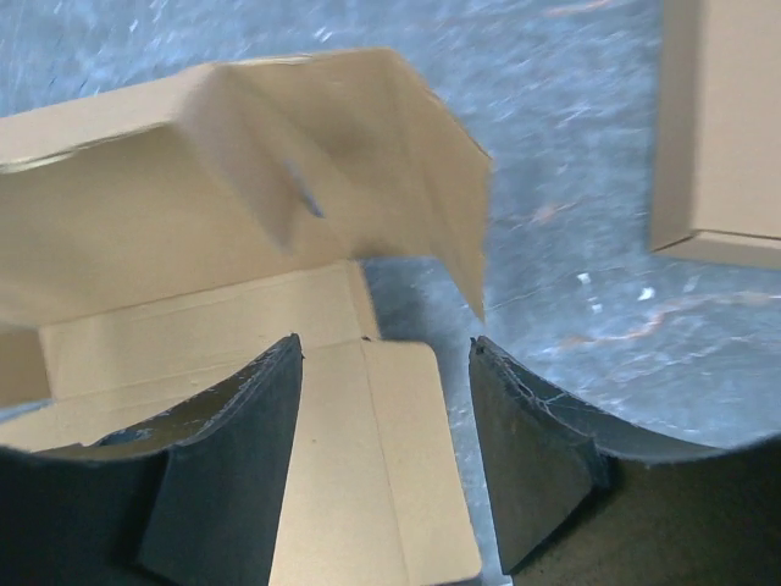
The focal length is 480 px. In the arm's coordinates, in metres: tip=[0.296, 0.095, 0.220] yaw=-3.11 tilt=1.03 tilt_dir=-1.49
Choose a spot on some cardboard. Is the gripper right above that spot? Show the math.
Cardboard: at (716, 202)
Where the gripper would land: (405, 356)
Offset right in the picture ≈ 0.196 m
Offset up in the picture ≈ 0.094 m
Picture right, in the arm's axes = (cos(yaw), sin(yaw)) = (cos(-3.11), sin(-3.11)) = (-1.000, -0.032)
Picture up, in the arm's axes = (-sin(yaw), cos(yaw)) = (0.032, -1.000)
Move = offset right * picture right + offset up * picture up = 0.196 * (-1.000, -0.032) + 0.094 * (0.032, -1.000) = (-0.193, -0.100) m
Target = tip + move = (0.296, 0.095) + (-0.193, -0.100) = (0.103, -0.005) m
Distance to move = sqrt((-0.193)^2 + (-0.100)^2) = 0.217 m
Lined up (within 0.02 m)? 0.217 >= 0.02, so no
